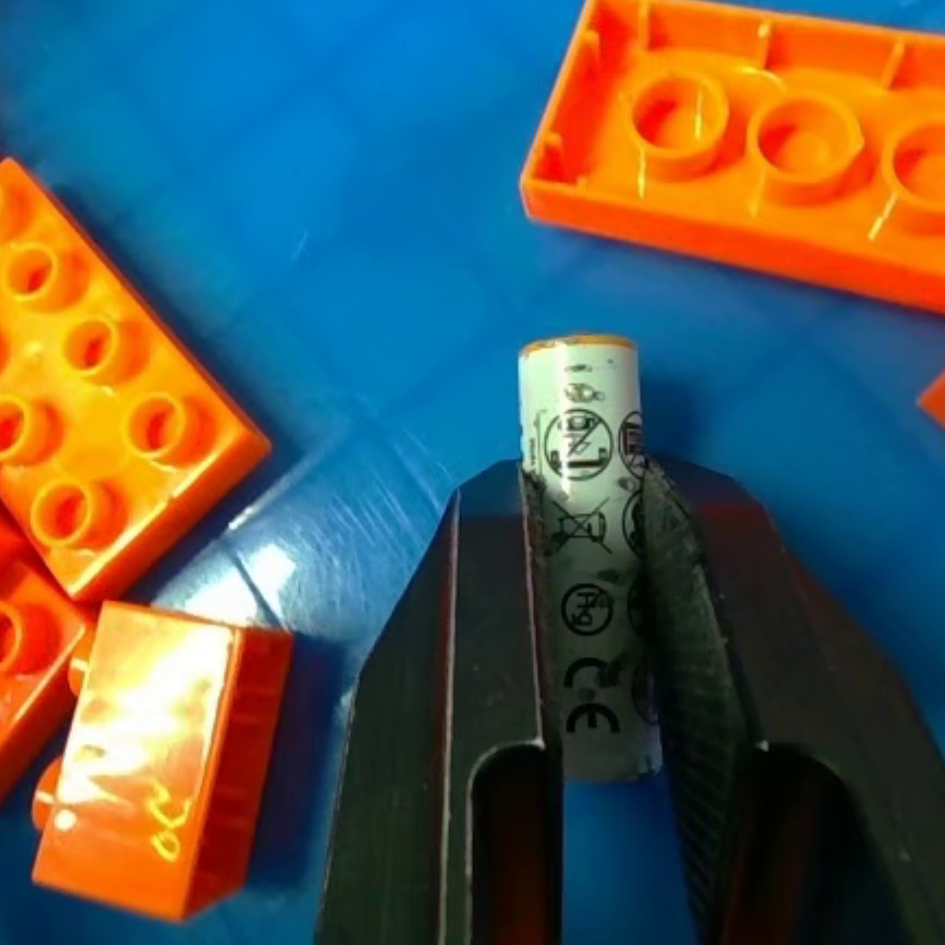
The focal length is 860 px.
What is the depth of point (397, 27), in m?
0.132
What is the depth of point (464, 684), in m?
0.063
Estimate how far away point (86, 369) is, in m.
0.113
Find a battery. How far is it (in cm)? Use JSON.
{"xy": [580, 403], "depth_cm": 9.4}
